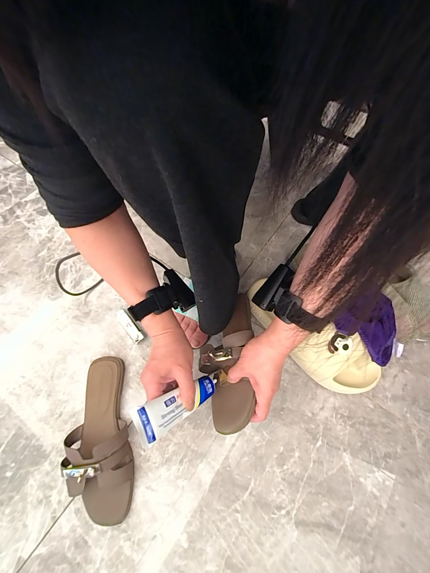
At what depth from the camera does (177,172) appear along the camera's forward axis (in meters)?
0.15

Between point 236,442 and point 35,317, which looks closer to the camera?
point 236,442

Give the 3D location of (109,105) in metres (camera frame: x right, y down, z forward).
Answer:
(-0.056, -0.096, 0.123)

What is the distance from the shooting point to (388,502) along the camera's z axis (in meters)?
0.35

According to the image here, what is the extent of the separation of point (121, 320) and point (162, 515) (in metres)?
0.32

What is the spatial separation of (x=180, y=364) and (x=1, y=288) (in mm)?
485

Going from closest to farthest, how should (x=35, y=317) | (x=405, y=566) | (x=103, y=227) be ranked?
(x=103, y=227), (x=405, y=566), (x=35, y=317)

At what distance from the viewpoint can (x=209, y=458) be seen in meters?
0.38

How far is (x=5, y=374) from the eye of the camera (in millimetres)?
433

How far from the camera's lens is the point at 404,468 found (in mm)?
371

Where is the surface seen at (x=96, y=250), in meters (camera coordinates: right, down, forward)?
(-0.150, -0.046, 0.296)

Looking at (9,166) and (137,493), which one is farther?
(9,166)

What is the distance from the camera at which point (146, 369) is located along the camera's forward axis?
30.2 cm

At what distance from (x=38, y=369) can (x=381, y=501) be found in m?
0.62

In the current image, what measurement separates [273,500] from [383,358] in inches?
11.27

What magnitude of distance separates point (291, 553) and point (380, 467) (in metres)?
0.18

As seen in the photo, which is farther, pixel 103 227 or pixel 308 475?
pixel 308 475

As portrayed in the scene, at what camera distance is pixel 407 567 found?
1.070ft

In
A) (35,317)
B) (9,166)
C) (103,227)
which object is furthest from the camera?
(9,166)

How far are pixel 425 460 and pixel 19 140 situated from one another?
662mm

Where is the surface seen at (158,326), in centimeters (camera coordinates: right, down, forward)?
(-7.8, 5.5, 32.0)

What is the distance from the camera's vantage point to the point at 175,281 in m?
0.37

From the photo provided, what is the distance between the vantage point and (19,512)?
0.35 meters
